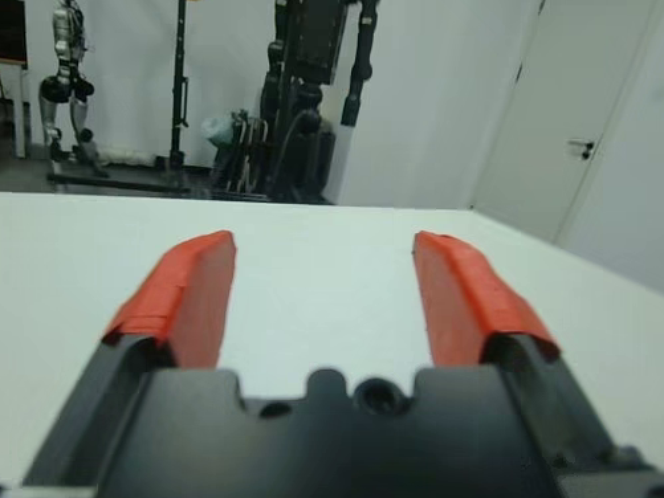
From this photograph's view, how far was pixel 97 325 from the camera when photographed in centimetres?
30.0

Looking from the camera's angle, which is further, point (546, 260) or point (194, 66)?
point (194, 66)

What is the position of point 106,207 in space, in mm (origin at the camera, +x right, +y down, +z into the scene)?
(-306, -56, 542)

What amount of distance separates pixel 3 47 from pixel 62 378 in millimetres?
3202

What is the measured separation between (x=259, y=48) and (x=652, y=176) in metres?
2.776

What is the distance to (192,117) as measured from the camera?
3.000m

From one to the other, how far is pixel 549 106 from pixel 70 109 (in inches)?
130.09

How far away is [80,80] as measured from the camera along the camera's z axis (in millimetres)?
2285

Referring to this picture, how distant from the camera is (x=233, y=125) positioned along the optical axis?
8.552 ft

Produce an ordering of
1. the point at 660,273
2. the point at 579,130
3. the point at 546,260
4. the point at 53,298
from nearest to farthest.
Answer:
the point at 53,298, the point at 546,260, the point at 660,273, the point at 579,130

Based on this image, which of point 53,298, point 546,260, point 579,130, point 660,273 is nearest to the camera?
point 53,298

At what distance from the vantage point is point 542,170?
3224 mm

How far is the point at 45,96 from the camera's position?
2234 mm

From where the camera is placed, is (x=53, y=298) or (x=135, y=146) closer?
(x=53, y=298)

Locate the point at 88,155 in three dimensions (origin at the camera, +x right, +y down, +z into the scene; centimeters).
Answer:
(-151.3, -57.7, 250.1)

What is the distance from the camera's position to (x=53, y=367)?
24.9 centimetres

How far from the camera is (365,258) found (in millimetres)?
569

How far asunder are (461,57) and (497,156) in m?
0.893

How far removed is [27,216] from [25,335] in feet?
0.833

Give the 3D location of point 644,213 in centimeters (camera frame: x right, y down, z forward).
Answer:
(199.2, -22.1, 257.9)

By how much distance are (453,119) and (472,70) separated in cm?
37.5

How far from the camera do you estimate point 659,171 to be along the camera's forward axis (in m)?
2.526
